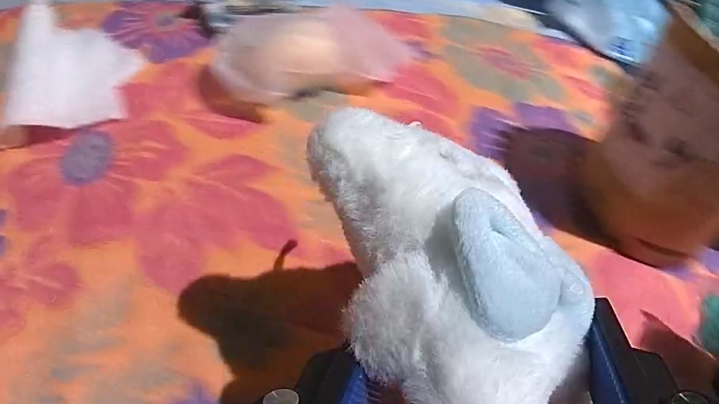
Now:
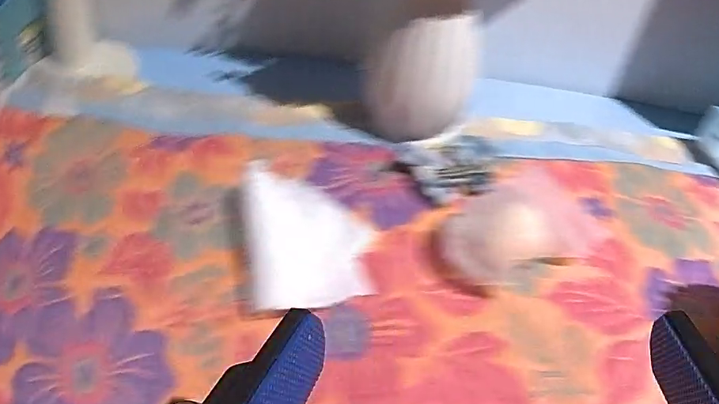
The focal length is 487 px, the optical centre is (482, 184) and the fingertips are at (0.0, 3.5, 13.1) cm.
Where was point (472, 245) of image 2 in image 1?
[238, 55]
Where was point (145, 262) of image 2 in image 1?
out of view
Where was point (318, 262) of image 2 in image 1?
[74, 91]
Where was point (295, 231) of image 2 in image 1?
[58, 62]
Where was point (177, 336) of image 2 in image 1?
out of view
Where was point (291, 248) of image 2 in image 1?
[47, 72]
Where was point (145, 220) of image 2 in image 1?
out of view
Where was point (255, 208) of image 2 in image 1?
[23, 41]
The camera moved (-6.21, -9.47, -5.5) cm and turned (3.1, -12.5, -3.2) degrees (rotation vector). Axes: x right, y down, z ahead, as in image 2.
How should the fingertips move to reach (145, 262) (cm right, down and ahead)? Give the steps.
In image 1: out of view, so can't triangulate
Depth ≈ 24.6 cm
Right of the camera ≈ -20.9 cm
Down from the camera ≈ 4.8 cm
From the fingertips = (right, down, depth) - fingertips = (-20.9, 4.8, 24.6) - (0.0, 3.5, 13.1) = (-20.9, 1.3, 11.5) cm
Between the fingers? no
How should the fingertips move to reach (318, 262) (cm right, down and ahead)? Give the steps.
In image 1: (74, 91)
Lens distortion: too large to triangulate
Depth ≈ 27.6 cm
Right of the camera ≈ -9.8 cm
Down from the camera ≈ 4.7 cm
From the fingertips = (right, down, depth) - fingertips = (-9.8, 4.7, 27.6) - (0.0, 3.5, 13.1) = (-9.8, 1.2, 14.5) cm
Between the fingers? no
